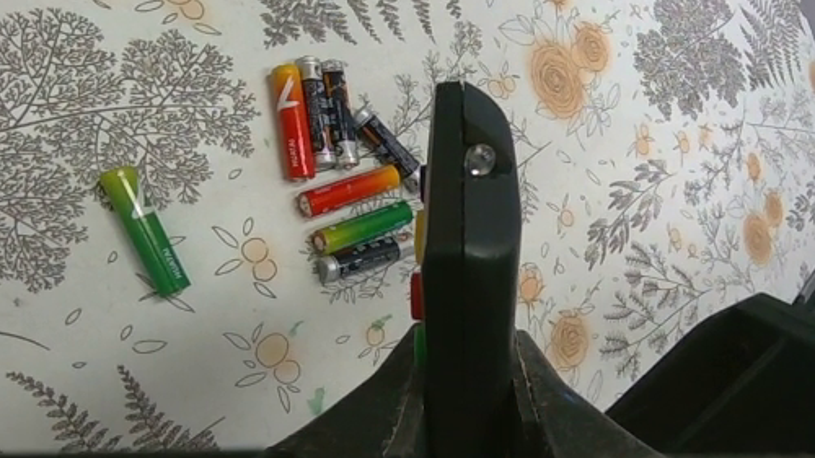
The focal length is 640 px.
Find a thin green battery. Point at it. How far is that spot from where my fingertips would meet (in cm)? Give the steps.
Where the fingertips would meet: pixel (473, 340), depth: about 14.9 cm
Thin green battery: pixel (121, 183), depth: about 19.8 cm
Forward = object depth - fingertip depth = 19.8 - 14.9 = 4.9 cm
Right of the fingertips: about -11.0 cm
Down from the fingertips: about -4.3 cm
Total distance = sqrt(forward^2 + right^2 + down^2) = sqrt(4.9^2 + (-11.0)^2 + (-4.3)^2) = 12.8 cm
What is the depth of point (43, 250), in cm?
19.0
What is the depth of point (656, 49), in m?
0.42
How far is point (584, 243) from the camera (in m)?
0.35
